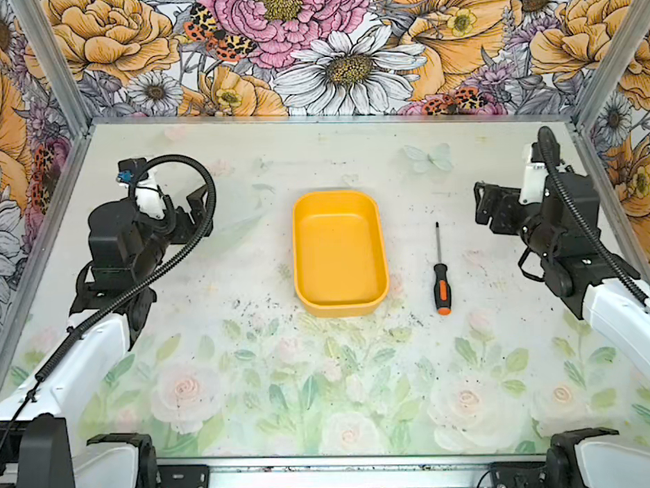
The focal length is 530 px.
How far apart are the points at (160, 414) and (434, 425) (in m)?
0.429
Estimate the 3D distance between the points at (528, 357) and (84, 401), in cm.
69.5
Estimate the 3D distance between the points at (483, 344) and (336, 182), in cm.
43.1
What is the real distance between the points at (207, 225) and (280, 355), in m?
0.367
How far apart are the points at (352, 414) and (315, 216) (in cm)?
37.3
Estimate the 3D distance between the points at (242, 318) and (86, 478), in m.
0.412
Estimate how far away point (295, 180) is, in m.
1.134
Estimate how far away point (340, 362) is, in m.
0.880
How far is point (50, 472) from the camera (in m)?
0.416
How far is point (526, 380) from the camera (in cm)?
86.3
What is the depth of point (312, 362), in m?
0.885
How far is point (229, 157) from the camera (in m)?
1.160
